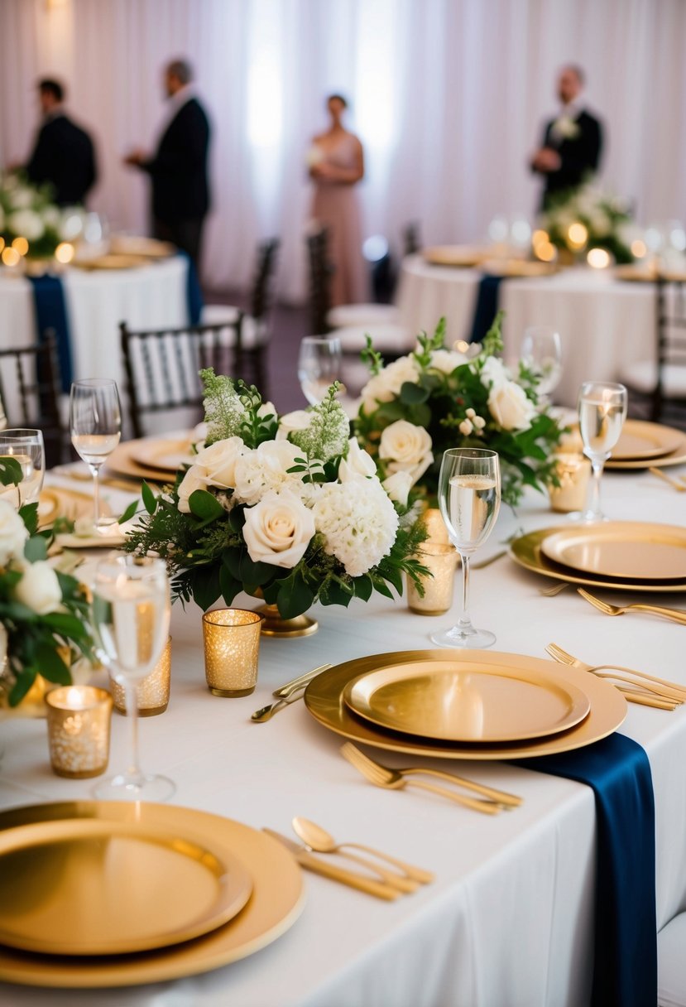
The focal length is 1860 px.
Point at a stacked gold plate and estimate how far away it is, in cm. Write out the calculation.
Position in the image: (465, 704)
Opposite edges: (304, 698), (625, 710)
Span in pixels = √((625 − 304)² + (710 − 698)²) = 321 px
Physical span ≈ 32.7 cm
Depth = focal length × physical span / span in pixels = 1860 × 32.7 / 321 = 189.5 cm
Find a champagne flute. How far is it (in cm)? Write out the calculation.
Position in the image: (131, 652)
Opposite edges: (130, 555), (134, 798)
Span in pixels = √((134 − 130)² + (798 − 555)²) = 243 px
Physical span ≈ 21.3 cm
Depth = focal length × physical span / span in pixels = 1860 × 21.3 / 243 = 163.0 cm
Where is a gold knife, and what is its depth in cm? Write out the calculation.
Position in the image: (334, 870)
Opposite edges: (262, 831), (395, 898)
Span in pixels = √((395 − 262)² + (898 − 831)²) = 149 px
Physical span ≈ 12.8 cm
Depth = focal length × physical span / span in pixels = 1860 × 12.8 / 149 = 159.8 cm
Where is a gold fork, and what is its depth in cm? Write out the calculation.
Position in the image: (400, 782)
Opposite edges: (341, 754), (518, 803)
Span in pixels = √((518 − 341)² + (803 − 754)²) = 184 px
Physical span ≈ 17.4 cm
Depth = focal length × physical span / span in pixels = 1860 × 17.4 / 184 = 175.9 cm
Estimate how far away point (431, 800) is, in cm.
174.2
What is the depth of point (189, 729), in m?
1.889
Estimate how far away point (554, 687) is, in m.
1.950
